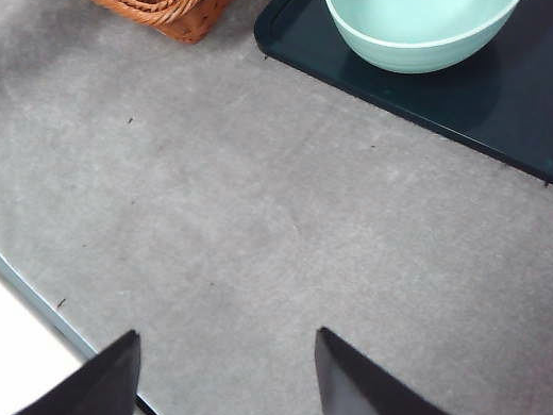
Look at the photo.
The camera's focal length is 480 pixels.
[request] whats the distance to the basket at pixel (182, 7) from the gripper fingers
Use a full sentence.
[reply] The distance from the fingertips to the basket at pixel (182, 7) is 29.3 centimetres.
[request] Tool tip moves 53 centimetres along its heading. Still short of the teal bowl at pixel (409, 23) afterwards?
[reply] Nope
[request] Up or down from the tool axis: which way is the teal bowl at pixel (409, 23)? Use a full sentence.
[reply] In the gripper frame, pointing straight at the teal bowl at pixel (409, 23) requires the gripper to move up.
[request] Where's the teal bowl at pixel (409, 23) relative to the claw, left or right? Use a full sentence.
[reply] Horizontally, the teal bowl at pixel (409, 23) is offset from the gripper to the right.
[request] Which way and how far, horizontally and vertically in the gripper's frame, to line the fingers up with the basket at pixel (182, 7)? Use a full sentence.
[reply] Aligning the claw with the basket at pixel (182, 7) in gripper coordinates takes 3.1 centimetres left and 9.5 centimetres up.
